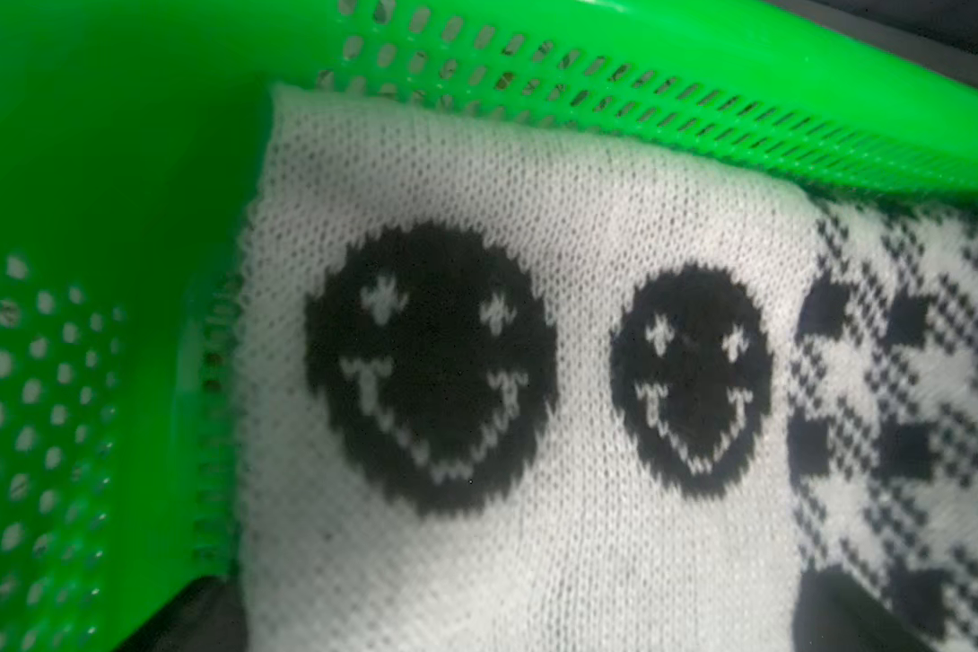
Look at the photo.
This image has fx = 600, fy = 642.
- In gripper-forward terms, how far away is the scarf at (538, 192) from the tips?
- about 8.3 centimetres
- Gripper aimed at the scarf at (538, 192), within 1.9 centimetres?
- no
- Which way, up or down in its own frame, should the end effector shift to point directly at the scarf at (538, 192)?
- up
